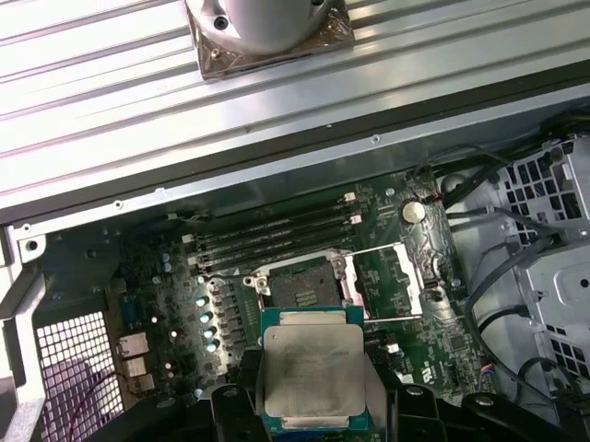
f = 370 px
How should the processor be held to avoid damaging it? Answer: Grip it gently by its edges and avoid touching the contacts underneath.
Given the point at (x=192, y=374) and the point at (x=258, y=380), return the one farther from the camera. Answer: Comparing the point at (x=192, y=374) with the point at (x=258, y=380), the object at greater depth is the point at (x=192, y=374).
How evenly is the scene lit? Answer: Unevenly, with bright glare on the ridged metal
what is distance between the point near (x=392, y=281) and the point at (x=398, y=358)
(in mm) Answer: The actual distance between the point near (x=392, y=281) and the point at (x=398, y=358) is close to 67 millimetres.
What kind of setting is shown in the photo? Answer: Inside an open metal computer case
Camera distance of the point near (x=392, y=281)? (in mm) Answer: The depth at the point near (x=392, y=281) is 330 millimetres.
